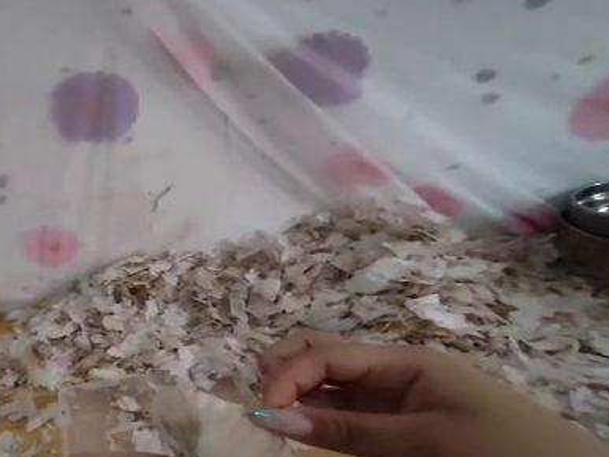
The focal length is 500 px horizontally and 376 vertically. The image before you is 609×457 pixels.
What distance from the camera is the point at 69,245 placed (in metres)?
0.553

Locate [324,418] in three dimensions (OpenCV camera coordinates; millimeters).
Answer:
(7, 95, 200)

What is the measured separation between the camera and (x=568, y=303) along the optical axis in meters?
0.640

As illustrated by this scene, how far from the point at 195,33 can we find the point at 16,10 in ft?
0.537

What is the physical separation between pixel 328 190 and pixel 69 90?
326mm

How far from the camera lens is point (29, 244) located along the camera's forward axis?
21.10 inches

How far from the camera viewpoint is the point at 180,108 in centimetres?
51.1

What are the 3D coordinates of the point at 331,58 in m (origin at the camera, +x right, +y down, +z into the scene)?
(0.016, -0.211, 0.531)

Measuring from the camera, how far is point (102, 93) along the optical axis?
472 millimetres

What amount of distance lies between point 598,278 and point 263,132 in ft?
1.439

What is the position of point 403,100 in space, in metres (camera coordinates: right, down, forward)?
(0.086, -0.171, 0.602)

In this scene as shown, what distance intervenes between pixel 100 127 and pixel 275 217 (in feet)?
0.823

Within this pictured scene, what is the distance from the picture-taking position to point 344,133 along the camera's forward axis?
0.562m

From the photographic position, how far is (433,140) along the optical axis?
0.638 m

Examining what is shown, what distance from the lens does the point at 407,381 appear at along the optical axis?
220mm

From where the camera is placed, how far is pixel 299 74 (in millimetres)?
516

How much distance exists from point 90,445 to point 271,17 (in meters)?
0.536
